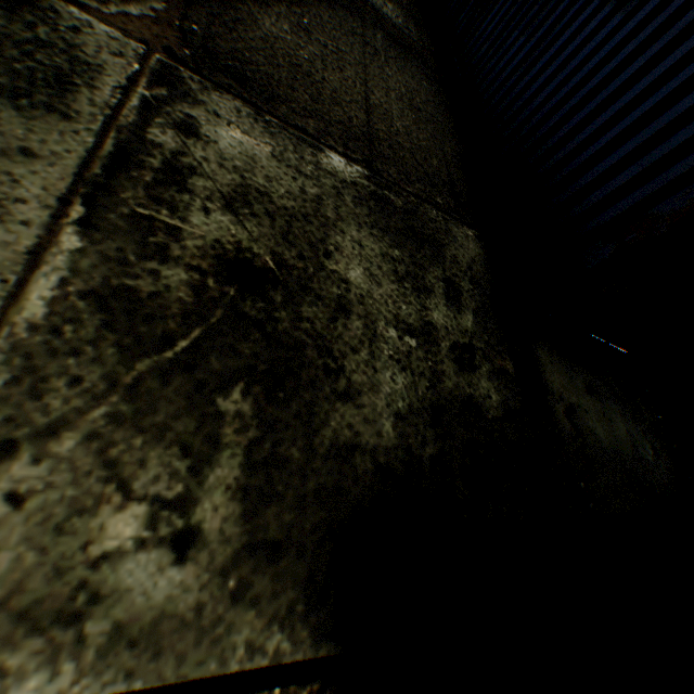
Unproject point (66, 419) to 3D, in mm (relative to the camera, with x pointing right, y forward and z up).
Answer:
(-1267, 1568, -326)

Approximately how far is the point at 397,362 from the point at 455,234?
2304 mm

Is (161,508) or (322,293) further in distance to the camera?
(322,293)

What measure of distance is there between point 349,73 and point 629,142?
136 inches

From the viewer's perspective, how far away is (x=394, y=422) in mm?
2533

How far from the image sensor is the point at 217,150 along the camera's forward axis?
278 centimetres

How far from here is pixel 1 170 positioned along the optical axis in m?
1.87

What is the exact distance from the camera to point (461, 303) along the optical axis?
12.1 ft

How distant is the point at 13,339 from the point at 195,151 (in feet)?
6.05

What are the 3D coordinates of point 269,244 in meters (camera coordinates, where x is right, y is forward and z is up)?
(-0.59, 2.64, 0.78)

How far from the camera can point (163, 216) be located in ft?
7.43

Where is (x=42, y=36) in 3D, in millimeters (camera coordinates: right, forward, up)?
(-2082, 2375, 2126)

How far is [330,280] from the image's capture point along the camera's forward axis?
9.23 feet

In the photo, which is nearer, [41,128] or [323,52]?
[41,128]

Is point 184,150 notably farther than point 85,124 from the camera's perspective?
Yes

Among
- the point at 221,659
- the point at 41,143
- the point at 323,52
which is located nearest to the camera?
the point at 221,659

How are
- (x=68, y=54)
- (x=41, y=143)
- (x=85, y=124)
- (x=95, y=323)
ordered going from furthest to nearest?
(x=68, y=54), (x=85, y=124), (x=41, y=143), (x=95, y=323)

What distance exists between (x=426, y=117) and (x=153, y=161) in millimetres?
4599

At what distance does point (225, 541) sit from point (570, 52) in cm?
641

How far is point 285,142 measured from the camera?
3283 millimetres

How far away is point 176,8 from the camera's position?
10.8ft

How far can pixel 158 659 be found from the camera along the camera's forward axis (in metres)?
1.40

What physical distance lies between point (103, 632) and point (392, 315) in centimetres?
255
